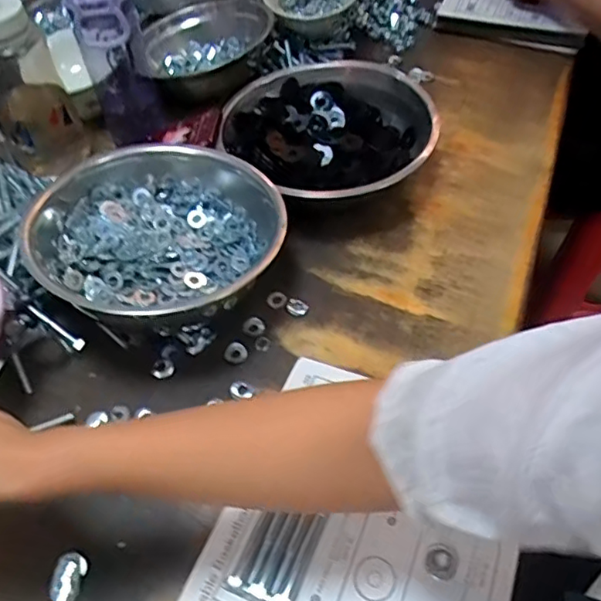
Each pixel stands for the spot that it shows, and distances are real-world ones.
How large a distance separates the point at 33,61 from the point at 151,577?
595mm

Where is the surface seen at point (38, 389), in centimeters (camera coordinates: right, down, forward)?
(-25.1, 8.5, 55.5)

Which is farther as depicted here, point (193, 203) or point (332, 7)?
point (332, 7)

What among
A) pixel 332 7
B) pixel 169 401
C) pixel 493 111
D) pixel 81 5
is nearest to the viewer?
pixel 169 401

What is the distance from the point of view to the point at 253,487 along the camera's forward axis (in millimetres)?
353

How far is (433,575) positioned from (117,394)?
12.64 inches

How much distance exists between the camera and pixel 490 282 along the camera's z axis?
616mm

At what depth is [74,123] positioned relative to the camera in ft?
2.400

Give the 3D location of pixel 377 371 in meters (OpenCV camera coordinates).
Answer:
(0.074, 0.068, 0.561)

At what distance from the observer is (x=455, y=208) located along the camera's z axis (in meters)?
0.686

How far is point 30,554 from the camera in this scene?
0.464m

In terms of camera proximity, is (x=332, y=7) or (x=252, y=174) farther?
(x=332, y=7)

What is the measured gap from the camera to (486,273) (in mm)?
623

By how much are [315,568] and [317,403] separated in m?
0.173

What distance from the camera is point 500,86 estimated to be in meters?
0.829

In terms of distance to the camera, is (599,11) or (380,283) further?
(599,11)

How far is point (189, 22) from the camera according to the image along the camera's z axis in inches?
32.26

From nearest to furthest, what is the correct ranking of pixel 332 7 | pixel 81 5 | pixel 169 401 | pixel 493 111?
pixel 169 401, pixel 81 5, pixel 493 111, pixel 332 7

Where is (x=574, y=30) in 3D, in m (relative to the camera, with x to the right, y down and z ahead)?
(0.400, -0.394, 0.848)

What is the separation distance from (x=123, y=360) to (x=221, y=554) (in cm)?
21.5

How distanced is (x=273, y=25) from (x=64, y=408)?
0.586 metres

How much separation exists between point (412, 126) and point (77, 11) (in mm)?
401

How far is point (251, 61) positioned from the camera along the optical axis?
2.713ft
